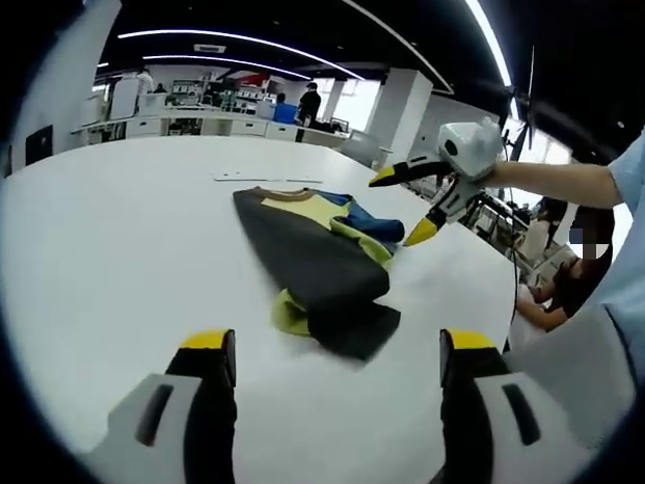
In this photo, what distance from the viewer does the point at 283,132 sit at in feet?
7.42

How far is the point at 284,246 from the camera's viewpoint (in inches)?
10.44

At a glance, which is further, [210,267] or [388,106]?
[388,106]

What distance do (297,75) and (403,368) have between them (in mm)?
7459

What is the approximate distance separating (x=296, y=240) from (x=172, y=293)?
0.16 meters

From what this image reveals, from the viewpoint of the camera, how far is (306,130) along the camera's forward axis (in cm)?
251.9

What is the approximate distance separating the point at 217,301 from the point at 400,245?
0.33 m

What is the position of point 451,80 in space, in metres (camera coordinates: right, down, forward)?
(2.662, -3.440, 3.077)

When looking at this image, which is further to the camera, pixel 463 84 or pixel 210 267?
pixel 463 84

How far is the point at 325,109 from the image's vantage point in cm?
575.7

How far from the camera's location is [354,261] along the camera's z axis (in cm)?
25.0

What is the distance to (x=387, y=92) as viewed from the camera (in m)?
3.65

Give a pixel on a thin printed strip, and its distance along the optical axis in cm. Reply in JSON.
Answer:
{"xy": [265, 178], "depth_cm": 50.9}

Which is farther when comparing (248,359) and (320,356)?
(320,356)

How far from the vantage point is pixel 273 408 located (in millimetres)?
124

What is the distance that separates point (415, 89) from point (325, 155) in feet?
12.91

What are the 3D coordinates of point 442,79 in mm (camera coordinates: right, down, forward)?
(2380, -3311, 3011)

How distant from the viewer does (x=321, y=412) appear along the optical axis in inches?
5.11

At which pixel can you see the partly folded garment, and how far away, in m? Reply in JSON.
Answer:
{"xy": [315, 261], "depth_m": 0.246}
